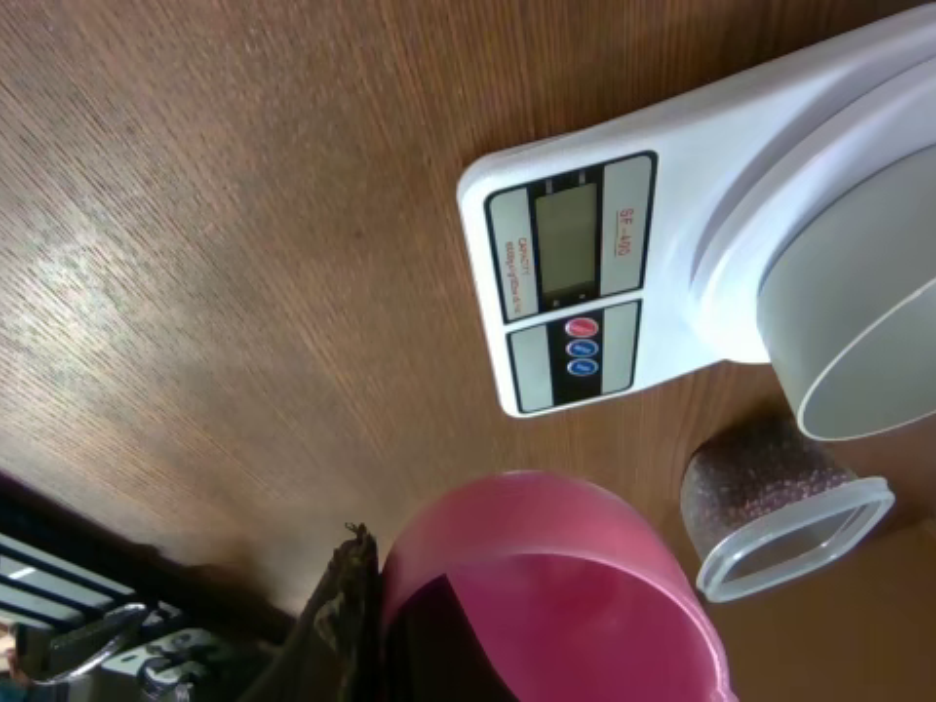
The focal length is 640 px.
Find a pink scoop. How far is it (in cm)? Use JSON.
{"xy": [595, 630], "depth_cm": 10.2}
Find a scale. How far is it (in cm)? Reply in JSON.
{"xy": [773, 223], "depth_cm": 21.5}
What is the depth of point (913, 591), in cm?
84.4
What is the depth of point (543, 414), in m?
0.319
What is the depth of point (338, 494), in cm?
35.9
